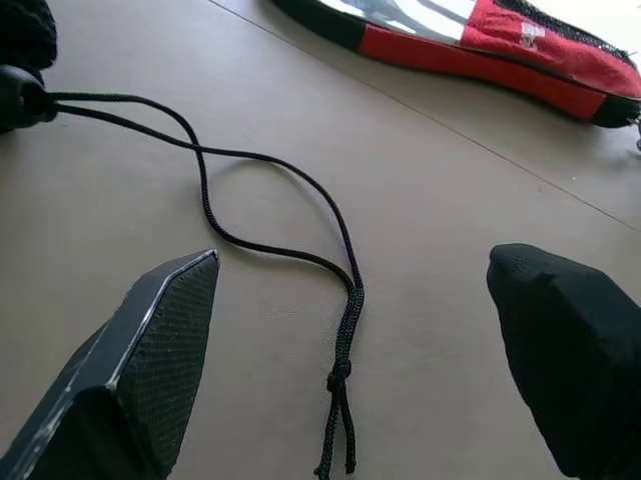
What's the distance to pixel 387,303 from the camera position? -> About 139 mm.
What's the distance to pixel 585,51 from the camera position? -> About 252 mm.
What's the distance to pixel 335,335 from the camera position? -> About 128 mm.
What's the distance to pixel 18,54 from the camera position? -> About 135 mm.
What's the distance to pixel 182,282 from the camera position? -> About 77 mm.
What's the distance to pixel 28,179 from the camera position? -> About 134 mm.
